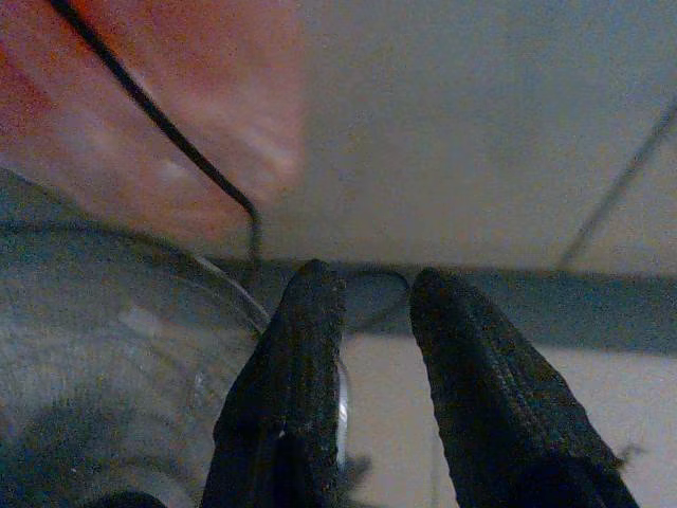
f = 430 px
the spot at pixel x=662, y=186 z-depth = 14.7 in
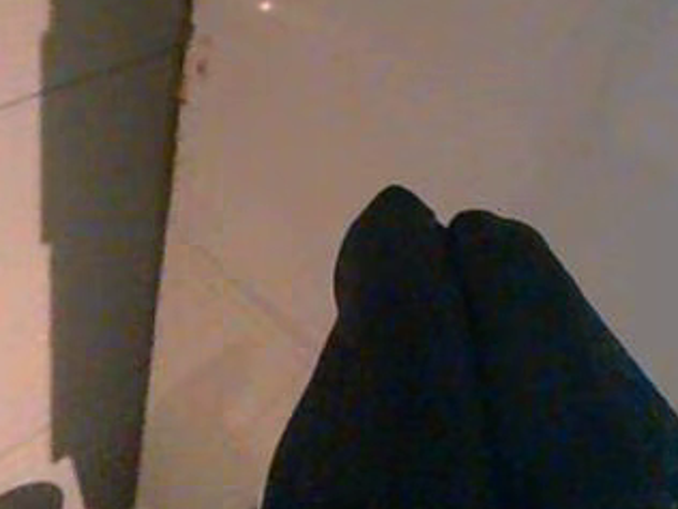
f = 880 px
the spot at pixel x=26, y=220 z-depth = 36.3 in
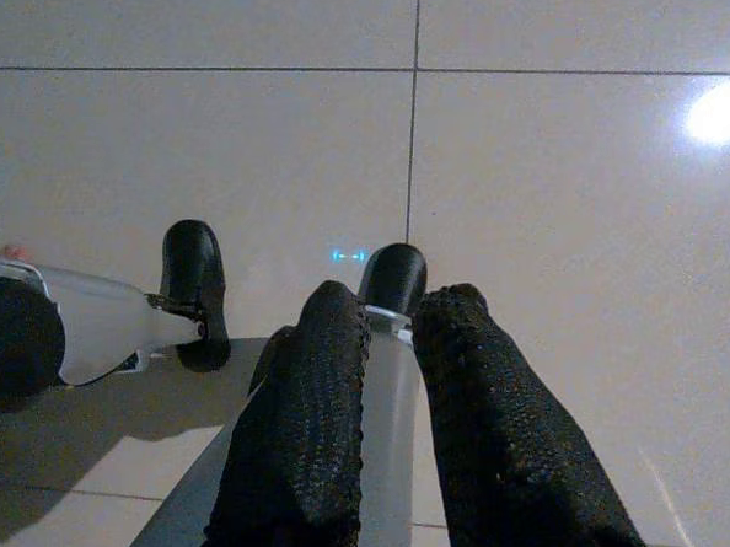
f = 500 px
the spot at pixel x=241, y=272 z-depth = 24.4 in
